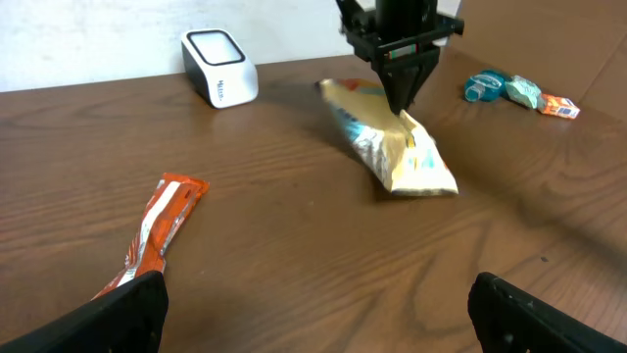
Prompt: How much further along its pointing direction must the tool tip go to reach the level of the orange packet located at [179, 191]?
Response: 24.0 cm from the fingertips.

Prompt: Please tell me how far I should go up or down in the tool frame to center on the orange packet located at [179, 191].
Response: You'd move 9.9 cm down.

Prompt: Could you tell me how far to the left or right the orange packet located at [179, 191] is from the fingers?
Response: 15.2 cm to the left, more or less.

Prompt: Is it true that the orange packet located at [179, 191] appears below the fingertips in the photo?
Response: No.

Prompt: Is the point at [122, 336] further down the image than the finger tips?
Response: Yes.

